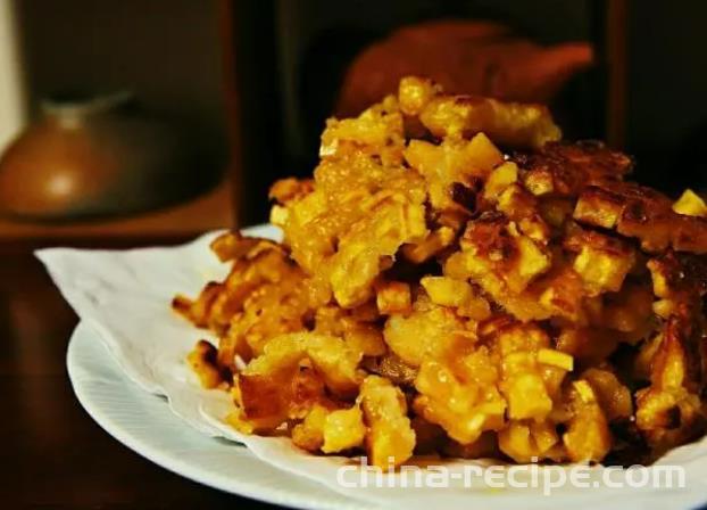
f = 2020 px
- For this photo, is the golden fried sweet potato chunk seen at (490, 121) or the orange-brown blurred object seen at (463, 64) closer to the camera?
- The golden fried sweet potato chunk
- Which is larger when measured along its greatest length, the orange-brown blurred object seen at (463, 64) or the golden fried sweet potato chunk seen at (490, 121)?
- The orange-brown blurred object
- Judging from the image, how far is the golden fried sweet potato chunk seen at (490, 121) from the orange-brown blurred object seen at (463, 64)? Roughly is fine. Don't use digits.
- Thirty-four centimetres
